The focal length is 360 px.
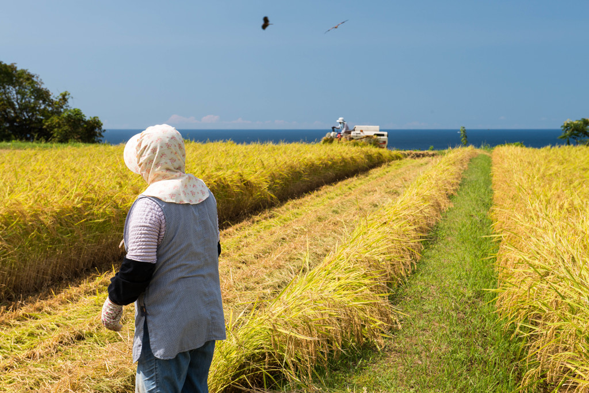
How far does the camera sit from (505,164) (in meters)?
10.3

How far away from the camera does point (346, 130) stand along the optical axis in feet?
72.3

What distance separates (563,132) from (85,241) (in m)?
49.6

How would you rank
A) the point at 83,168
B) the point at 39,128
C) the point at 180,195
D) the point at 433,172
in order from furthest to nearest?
the point at 39,128 → the point at 433,172 → the point at 83,168 → the point at 180,195

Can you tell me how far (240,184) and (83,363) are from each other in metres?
4.33

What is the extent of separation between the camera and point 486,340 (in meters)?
2.65

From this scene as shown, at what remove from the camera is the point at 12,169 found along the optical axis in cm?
513

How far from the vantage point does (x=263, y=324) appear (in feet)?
7.64

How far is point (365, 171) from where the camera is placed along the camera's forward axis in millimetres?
13531

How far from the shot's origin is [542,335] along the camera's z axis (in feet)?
8.27

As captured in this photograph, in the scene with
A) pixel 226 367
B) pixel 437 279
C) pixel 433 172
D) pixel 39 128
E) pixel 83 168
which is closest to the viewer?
pixel 226 367

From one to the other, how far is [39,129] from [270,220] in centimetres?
2993

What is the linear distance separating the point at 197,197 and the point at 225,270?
2676mm

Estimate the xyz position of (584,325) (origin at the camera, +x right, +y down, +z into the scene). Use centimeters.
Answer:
(176, 78, 218)

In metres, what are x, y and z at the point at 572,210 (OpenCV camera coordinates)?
(3.27, 0.17, 4.21)

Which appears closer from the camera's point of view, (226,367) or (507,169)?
(226,367)

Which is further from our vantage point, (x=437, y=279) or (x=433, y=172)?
(x=433, y=172)

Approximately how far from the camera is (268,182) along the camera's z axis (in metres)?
7.49

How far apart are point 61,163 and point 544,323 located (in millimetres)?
6904

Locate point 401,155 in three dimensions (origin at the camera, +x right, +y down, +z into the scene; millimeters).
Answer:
(5537, -2119, 18609)

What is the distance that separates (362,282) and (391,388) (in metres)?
0.92

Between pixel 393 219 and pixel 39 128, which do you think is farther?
pixel 39 128

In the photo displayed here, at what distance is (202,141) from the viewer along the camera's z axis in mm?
13359
